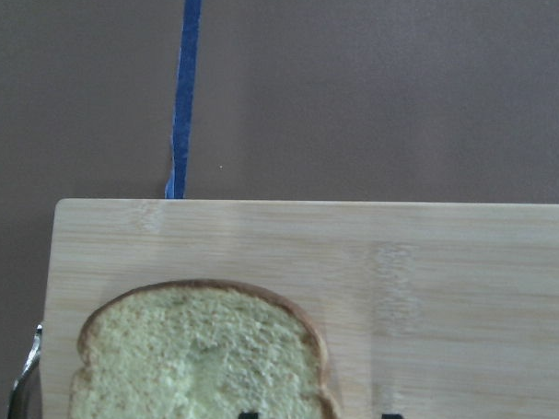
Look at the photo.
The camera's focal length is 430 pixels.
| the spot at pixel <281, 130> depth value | 8.3 inches. |
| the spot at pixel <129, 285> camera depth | 7.8 inches. |
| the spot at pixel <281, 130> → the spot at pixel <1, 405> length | 8.0 inches. |
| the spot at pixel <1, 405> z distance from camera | 8.8 inches. |
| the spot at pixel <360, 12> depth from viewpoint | 8.3 inches. |
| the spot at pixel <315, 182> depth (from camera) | 8.1 inches. |
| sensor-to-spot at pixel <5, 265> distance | 9.2 inches. |
